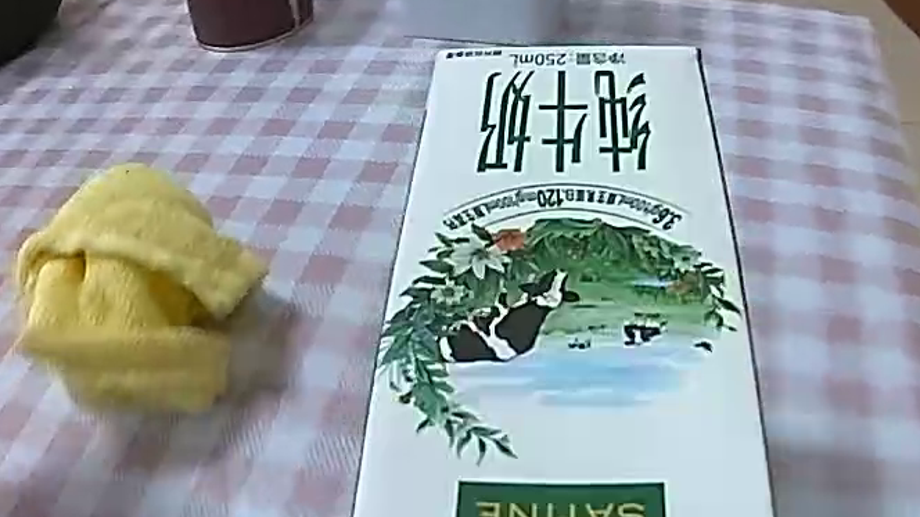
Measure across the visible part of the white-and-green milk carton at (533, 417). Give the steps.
True size: about 5.2 cm
Endpoints: (365, 420), (761, 414)
Apparent size = sqrt((761 - 365)^2 + (420 - 414)^2) = 396 px
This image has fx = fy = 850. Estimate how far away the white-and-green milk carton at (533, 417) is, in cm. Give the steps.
Depth = focal length * true size / apparent size = 850 * 5.2 / 396 = 11.2 cm
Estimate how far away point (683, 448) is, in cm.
10.5
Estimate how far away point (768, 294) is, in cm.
27.3
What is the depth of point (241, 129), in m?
0.35
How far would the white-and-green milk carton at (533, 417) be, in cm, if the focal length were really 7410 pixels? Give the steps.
Depth = focal length * true size / apparent size = 7410 * 5.2 / 396 = 97.3 cm
